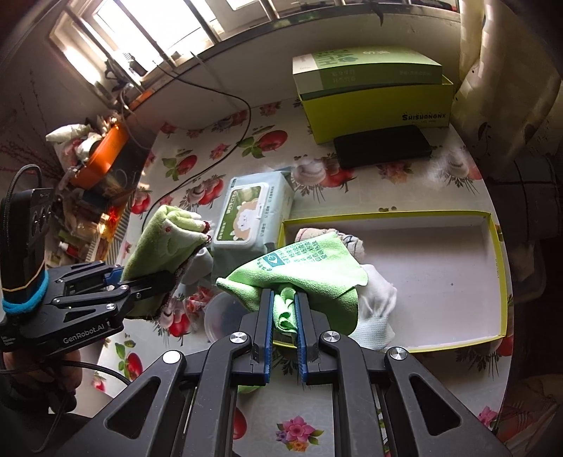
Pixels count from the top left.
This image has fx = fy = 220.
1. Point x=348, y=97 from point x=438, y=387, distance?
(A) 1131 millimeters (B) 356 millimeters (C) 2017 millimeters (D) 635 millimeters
B
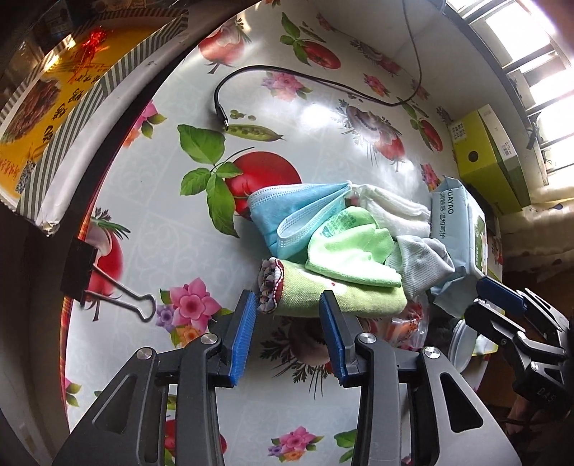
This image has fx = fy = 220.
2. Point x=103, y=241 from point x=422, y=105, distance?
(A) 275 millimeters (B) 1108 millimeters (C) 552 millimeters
C
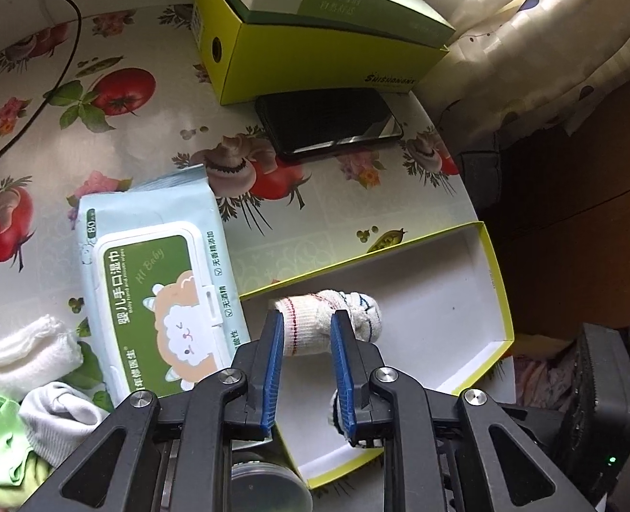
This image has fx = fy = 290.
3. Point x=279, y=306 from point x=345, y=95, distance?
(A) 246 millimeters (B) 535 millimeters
A
